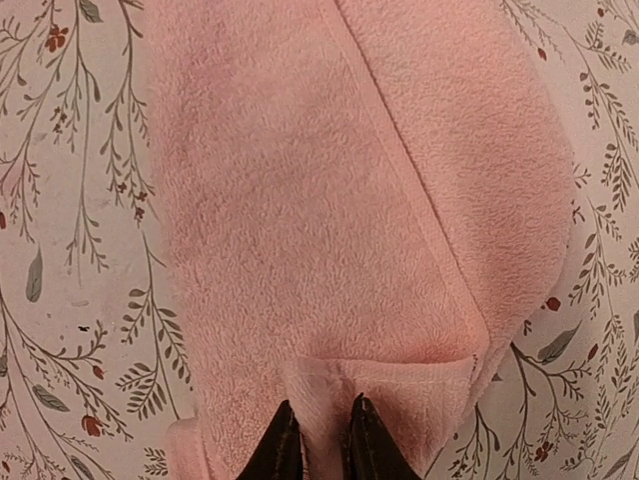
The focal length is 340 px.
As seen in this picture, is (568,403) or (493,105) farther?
(568,403)

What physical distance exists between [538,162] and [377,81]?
0.229 ft

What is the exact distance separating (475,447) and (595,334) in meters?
0.09

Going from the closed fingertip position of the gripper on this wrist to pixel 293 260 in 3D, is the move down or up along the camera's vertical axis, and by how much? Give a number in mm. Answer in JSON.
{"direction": "up", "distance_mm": 44}

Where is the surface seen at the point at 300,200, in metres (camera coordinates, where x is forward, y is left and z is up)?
(0.120, 0.008, 0.013)

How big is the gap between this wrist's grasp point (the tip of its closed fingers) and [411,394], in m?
0.03

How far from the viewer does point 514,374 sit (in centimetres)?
13.5

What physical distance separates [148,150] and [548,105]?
162 mm

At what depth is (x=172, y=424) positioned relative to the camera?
0.12 meters

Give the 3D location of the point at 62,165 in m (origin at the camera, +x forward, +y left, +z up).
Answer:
(0.116, 0.112, 0.031)

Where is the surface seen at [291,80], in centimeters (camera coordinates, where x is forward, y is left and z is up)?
(11.8, 1.1, 5.9)

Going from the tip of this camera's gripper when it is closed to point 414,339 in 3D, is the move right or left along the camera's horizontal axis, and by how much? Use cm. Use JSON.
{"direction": "right", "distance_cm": 3.4}

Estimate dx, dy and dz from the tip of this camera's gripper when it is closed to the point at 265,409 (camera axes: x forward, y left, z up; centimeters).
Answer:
(2.6, 2.3, -1.4)

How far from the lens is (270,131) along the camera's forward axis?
118 millimetres

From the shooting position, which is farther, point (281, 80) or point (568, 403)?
point (568, 403)

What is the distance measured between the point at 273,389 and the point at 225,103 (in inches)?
4.26

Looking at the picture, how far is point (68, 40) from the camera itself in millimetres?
113

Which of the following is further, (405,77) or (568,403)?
(568,403)

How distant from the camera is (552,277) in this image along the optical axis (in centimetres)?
11.3

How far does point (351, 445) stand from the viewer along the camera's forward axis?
69 mm

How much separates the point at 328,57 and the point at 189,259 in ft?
0.30

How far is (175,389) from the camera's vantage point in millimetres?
123

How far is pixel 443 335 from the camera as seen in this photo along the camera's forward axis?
0.12 metres

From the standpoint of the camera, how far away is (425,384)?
0.10 metres

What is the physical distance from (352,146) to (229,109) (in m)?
0.05
